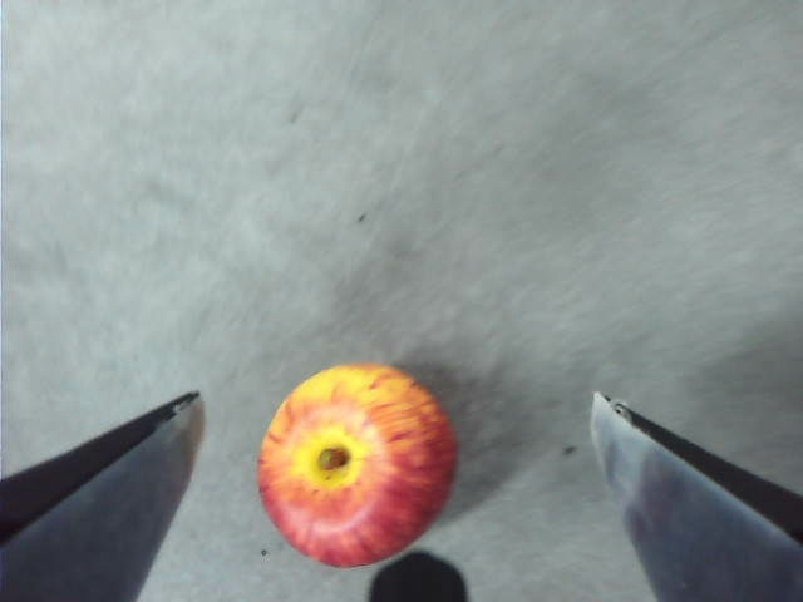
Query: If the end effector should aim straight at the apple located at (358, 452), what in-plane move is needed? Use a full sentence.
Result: The end effector points straight at the apple located at (358, 452) after shifting 1.8 centimetres left and 4.5 centimetres down.
